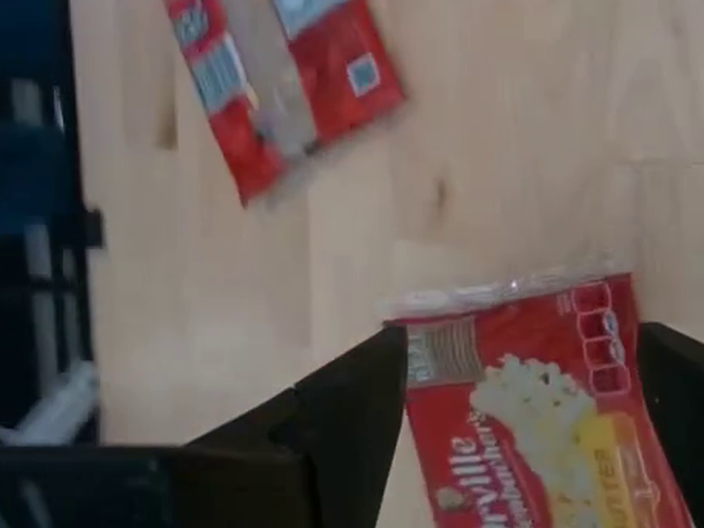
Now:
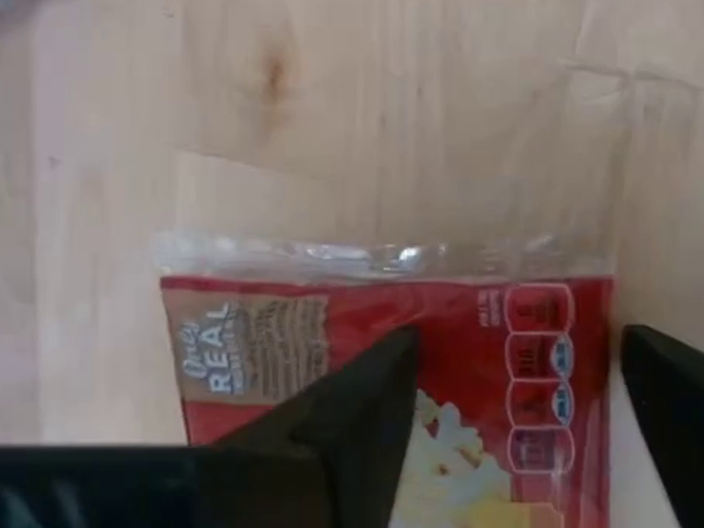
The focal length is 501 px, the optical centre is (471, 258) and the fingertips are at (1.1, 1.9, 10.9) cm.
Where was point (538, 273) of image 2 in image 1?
[587, 279]
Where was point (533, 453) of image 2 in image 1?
[606, 382]
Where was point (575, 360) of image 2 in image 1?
[618, 324]
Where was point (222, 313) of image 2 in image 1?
[418, 335]
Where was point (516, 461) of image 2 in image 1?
[596, 388]
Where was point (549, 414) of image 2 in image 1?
[610, 358]
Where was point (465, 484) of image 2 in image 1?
[571, 408]
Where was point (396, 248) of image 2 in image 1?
[508, 282]
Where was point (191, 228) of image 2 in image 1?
[399, 288]
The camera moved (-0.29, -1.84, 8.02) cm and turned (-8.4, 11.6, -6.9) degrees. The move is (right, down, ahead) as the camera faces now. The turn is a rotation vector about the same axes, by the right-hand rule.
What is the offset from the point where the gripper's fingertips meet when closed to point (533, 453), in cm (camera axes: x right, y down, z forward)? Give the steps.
Same point in image 1: (606, 382)
Lens distortion: small
Without the rotation = (606, 382) rotated by (8.4, -11.6, 6.9) degrees = (489, 312)
Shift in y = 312 - 453 = -141 px
Pixels from centre = 312 - 258 = 54 px
Depth = (focal length × move down - pixels from centre × move ahead) / shift = (501 × (-1.84) - 54 × 8.02) / (-141) = (-921.84 - 433.08) / (-141) = -1354.92 / (-141) = 9.6 cm
Right of the camera = (x - centre x) × depth / focal length = (533 - 471) × 9.6 / 501 = 1.2 cm
Down from the camera = (y - centre y) × depth / focal length = (453 - 258) × 9.6 / 501 = 3.7 cm
Offset = (right, down, depth) - fingertips = (1.2, 3.7, 9.6) - (1.1, 1.9, 10.9) = (0.1, 1.8, -1.3) cm
Between the fingers? maybe
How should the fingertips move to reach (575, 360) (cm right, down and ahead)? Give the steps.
Same point in image 1: (618, 324)
Lens distortion: small
Without the rotation = (618, 324) rotated by (8.4, -11.6, 6.9) degrees = (508, 259)
Shift in y = 259 - 360 = -101 px
Pixels from centre = 259 - 258 = 1 px
Depth = (focal length × move down - pixels from centre × move ahead) / shift = (501 × (-1.84) - 1 × 8.02) / (-101) = (-921.84 - 8.02) / (-101) = -929.86 / (-101) = 9.2 cm
Right of the camera = (x - centre x) × depth / focal length = (575 - 471) × 9.2 / 501 = 1.9 cm
Down from the camera = (y - centre y) × depth / focal length = (360 - 258) × 9.2 / 501 = 1.9 cm
Offset = (right, down, depth) - fingertips = (1.9, 1.9, 9.2) - (1.1, 1.9, 10.9) = (0.8, 0.0, -1.7) cm
Between the fingers? yes
